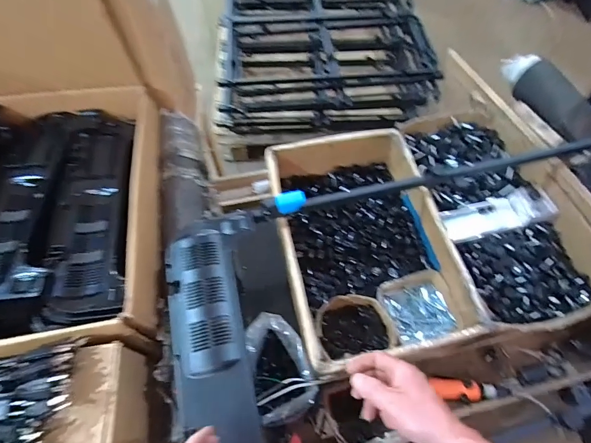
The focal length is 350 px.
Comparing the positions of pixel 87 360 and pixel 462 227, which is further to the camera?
pixel 462 227

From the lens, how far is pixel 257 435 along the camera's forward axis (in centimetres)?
52.1

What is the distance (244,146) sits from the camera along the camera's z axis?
6.116ft

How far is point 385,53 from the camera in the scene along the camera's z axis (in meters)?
2.126

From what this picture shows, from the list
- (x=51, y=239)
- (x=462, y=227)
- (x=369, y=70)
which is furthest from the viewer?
(x=369, y=70)

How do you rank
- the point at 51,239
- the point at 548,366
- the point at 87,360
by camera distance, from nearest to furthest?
the point at 87,360 < the point at 51,239 < the point at 548,366

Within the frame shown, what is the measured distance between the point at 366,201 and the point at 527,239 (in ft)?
1.340

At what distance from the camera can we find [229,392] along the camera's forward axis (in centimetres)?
54.9

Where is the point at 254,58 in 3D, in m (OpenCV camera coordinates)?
(-0.242, -0.986, 2.111)

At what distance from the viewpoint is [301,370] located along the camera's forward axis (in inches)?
25.04

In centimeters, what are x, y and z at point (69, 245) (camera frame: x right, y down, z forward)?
(-43.9, 4.8, 70.3)

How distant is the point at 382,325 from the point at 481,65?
47.72 inches

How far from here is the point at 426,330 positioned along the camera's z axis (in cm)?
75.1

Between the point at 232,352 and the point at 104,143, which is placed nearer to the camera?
the point at 232,352

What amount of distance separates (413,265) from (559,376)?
0.429 meters

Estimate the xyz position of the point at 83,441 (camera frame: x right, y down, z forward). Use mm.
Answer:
(-307, 319, 522)

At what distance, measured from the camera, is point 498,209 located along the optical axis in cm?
90.4

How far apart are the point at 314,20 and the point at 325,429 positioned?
6.647 feet

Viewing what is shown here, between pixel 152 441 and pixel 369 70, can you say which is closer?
pixel 152 441

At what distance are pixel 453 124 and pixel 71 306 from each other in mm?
1014

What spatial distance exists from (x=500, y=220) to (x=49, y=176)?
1.077 metres

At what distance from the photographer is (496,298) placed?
0.762 meters

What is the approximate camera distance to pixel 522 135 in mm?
909
